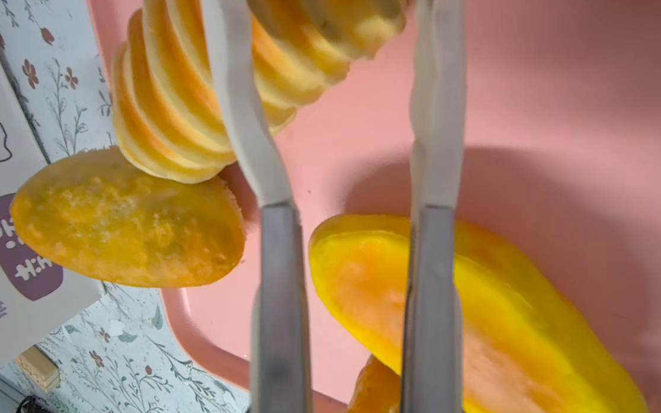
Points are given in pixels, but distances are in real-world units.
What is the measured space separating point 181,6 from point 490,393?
0.146m

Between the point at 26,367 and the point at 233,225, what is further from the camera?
the point at 26,367

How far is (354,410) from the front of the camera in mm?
166

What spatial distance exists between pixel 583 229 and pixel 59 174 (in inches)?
8.70

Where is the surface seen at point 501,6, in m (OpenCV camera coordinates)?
(0.054, -0.059, 0.120)

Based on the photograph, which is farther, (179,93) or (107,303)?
(107,303)

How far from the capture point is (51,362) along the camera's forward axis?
465 mm

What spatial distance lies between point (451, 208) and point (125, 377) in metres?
0.401

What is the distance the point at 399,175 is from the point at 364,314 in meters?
0.053

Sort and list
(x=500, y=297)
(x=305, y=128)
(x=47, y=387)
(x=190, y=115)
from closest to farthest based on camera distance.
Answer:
1. (x=500, y=297)
2. (x=190, y=115)
3. (x=305, y=128)
4. (x=47, y=387)

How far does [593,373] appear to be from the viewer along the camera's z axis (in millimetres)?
107

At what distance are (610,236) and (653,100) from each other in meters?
0.043

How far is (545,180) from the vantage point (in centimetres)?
13.2

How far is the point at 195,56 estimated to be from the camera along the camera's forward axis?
12.2 centimetres

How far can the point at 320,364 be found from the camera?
0.757ft

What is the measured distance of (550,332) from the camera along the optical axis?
0.360ft

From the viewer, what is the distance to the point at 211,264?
0.182 m

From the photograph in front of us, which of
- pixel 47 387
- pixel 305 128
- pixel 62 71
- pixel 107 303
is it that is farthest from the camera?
pixel 47 387

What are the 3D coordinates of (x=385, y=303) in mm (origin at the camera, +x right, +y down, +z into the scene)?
(20, 32, 142)

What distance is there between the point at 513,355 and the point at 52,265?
1.054 feet

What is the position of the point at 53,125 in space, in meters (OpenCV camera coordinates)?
(-0.189, -0.052, 0.284)

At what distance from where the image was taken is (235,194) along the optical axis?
0.211 meters

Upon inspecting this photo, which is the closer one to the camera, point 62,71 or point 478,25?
point 478,25
